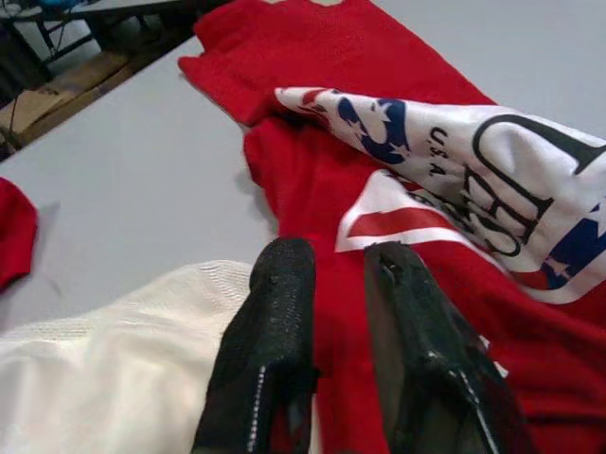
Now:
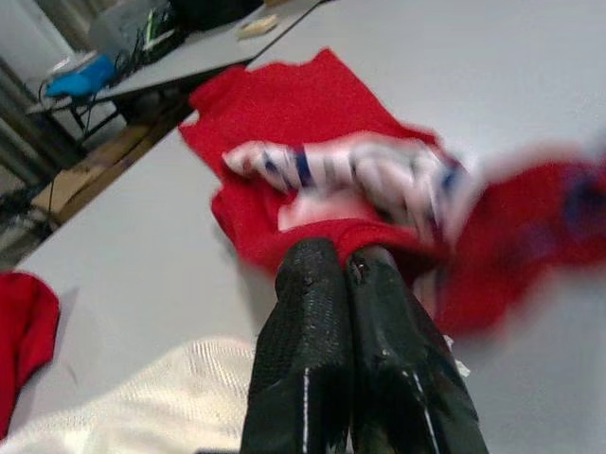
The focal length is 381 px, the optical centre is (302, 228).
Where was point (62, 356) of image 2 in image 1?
[42, 270]
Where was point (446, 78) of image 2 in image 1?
[474, 33]
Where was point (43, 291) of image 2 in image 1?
[20, 200]
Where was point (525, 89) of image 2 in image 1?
[559, 53]
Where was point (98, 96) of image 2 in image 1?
[74, 10]
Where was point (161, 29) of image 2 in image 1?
out of view
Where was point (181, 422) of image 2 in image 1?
[193, 336]
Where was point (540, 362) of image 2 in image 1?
hidden
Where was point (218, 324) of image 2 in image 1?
[224, 249]
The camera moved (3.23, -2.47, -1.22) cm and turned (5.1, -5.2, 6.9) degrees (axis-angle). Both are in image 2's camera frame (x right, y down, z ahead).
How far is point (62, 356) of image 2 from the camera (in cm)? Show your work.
Match in image 1: (42, 270)
Lens distortion: small
Without the rotation = (42, 270) rotated by (-5.1, 5.2, -6.9) degrees = (94, 329)
Disparity in x = 94 - 62 = 32 px
Pixels from centre = 94 - 302 = -208 px
Depth = (focal length * move right - pixels from centre * move ahead) / disparity = (381 * 3.23 - (-208) * (-1.22)) / 32 = (1230.63 - 253.76) / 32 = 976.87 / 32 = 30.5 cm
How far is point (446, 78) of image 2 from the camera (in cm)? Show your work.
Match in image 1: (474, 33)
Lens distortion: small
Without the rotation = (474, 33) rotated by (-5.1, 5.2, -6.9) degrees = (486, 46)
Disparity in x = 486 - 446 = 40 px
Pixels from centre = 486 - 302 = 184 px
Depth = (focal length * move right - pixels from centre * move ahead) / disparity = (381 * 3.23 - 184 * (-1.22)) / 40 = (1230.63 - (-224.48)) / 40 = 1455.11 / 40 = 36.4 cm
